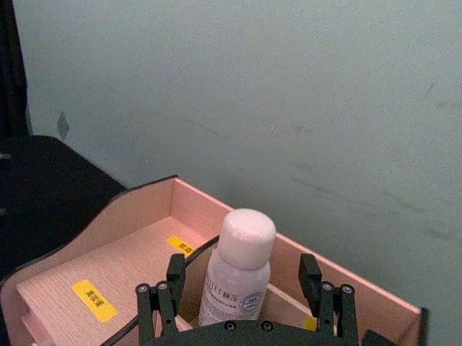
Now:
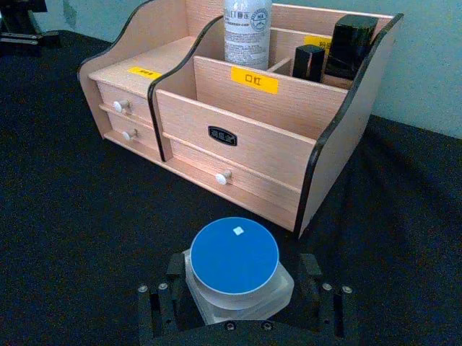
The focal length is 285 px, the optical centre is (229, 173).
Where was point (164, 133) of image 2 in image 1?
out of view
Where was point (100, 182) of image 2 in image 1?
out of view
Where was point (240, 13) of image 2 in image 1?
[226, 293]
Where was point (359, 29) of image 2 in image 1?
out of view
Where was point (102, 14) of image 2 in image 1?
[92, 139]
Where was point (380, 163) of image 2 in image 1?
out of view
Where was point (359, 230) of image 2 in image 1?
out of view
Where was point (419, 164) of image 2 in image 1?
out of view
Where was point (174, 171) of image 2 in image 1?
out of view
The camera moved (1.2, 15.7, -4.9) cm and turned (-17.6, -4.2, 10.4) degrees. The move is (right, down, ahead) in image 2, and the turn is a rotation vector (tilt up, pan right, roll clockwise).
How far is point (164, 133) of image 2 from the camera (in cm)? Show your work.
Same point in image 1: out of view, so can't triangulate
Depth by eye ≈ 29.2 cm
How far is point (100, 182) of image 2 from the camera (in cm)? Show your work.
Same point in image 1: out of view, so can't triangulate
Depth by eye ≈ 30.4 cm
